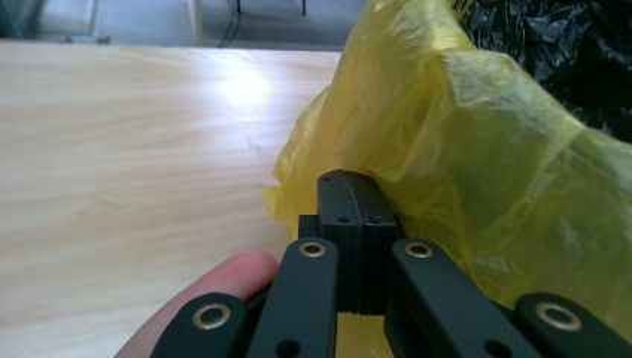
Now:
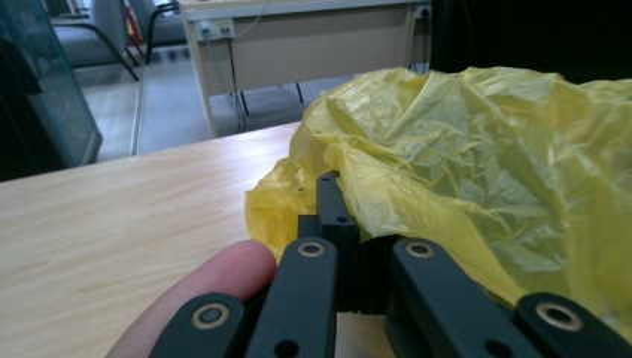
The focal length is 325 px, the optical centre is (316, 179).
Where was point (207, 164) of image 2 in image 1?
[232, 91]
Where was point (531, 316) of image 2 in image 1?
on the gripper
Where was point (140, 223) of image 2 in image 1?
[122, 181]
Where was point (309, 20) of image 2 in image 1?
out of view
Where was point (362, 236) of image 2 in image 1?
moved
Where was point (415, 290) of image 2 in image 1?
on the gripper
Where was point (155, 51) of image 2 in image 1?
out of view
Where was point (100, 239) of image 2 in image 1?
[45, 202]
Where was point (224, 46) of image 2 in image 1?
out of view
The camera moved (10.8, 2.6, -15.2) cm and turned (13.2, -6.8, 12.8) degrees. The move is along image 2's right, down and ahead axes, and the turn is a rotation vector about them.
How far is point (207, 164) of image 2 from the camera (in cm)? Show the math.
In image 1: (232, 91)
Lens distortion: small
With the camera's turn undone = (232, 91) rotated by (-13.2, 6.8, -12.8) degrees = (265, 184)
Shift in x = 265 − 207 = 58 px
Pixels from centre = 265 − 316 = -51 px
Depth = (focal length × move right − pixels from centre × move ahead) / shift = (325 × 10.8 − (-51) × (-15.2)) / 58 = (3510 − 775.2) / 58 = 2734.8 / 58 = 47.2 cm
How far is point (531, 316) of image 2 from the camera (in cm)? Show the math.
In image 1: it moves with the camera, so can't triangulate
Depth by eye ≈ 5.4 cm
